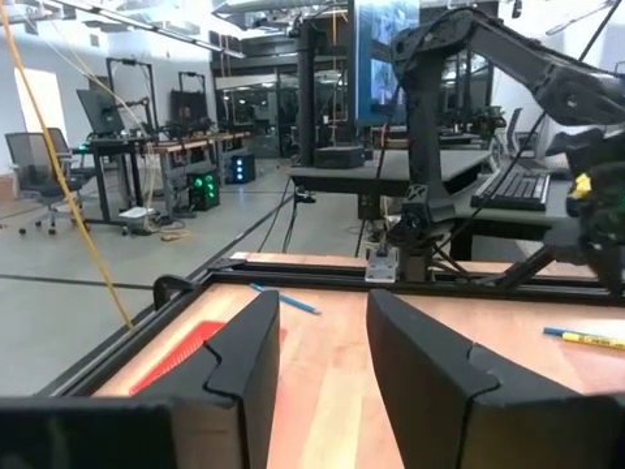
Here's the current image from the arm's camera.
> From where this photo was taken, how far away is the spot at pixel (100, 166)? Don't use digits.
four hundred forty-three centimetres
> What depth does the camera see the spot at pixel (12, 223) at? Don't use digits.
four hundred seventy-nine centimetres
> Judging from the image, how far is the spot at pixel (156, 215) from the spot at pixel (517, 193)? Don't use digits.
four hundred thirty-three centimetres
